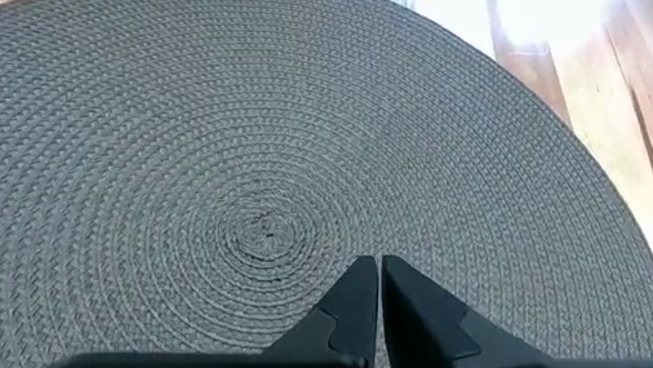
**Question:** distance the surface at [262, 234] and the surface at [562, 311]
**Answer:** Approx. 5.1 inches.

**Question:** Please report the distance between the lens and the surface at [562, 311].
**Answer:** Approx. 6.7 inches.

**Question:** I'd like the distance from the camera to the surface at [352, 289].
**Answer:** Approx. 3.2 inches.

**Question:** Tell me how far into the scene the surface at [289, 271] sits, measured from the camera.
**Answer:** Approx. 6.4 inches.

